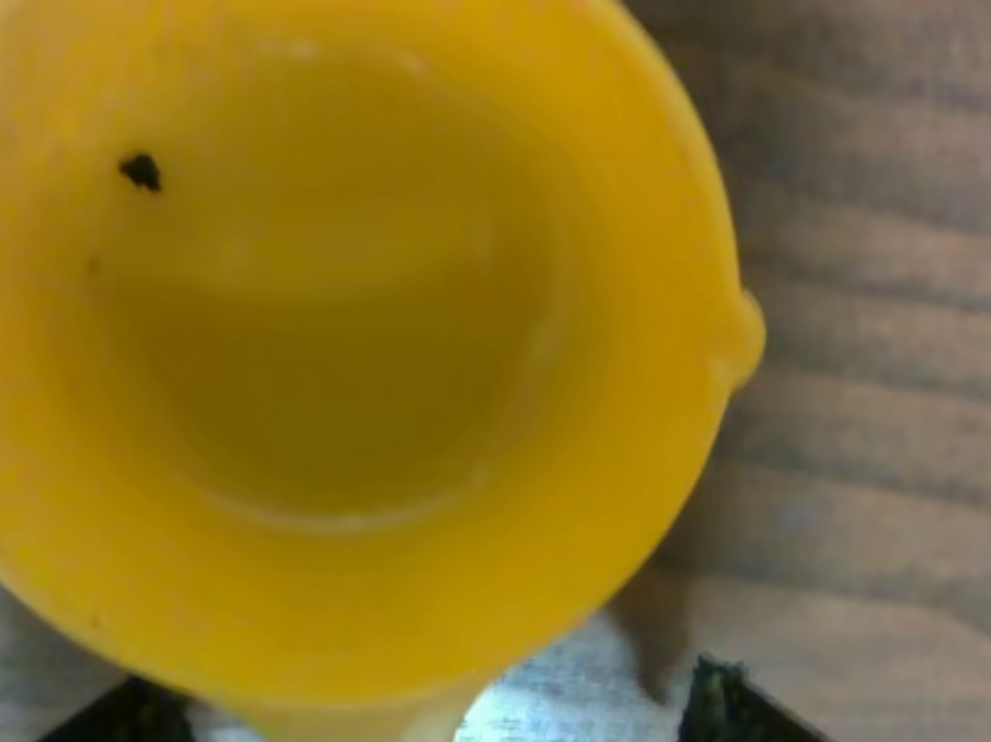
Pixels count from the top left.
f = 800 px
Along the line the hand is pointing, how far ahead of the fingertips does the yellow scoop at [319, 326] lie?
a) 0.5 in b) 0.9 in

a

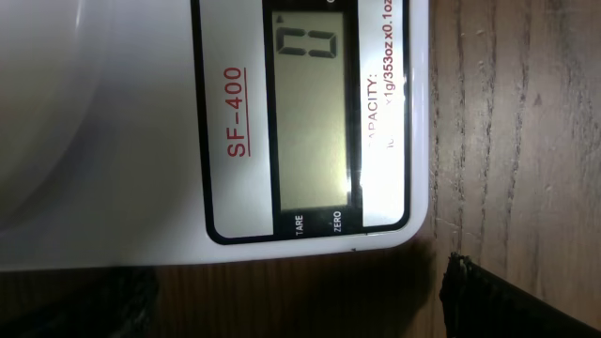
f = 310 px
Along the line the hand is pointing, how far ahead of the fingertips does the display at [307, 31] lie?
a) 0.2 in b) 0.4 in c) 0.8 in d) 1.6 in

c

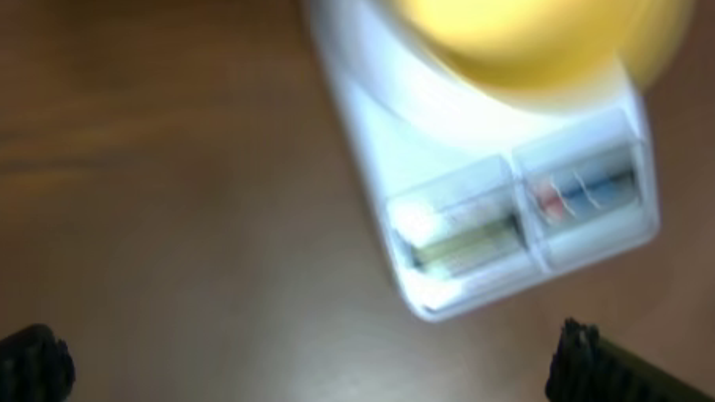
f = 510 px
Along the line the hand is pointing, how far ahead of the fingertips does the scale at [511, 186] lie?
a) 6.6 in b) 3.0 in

a

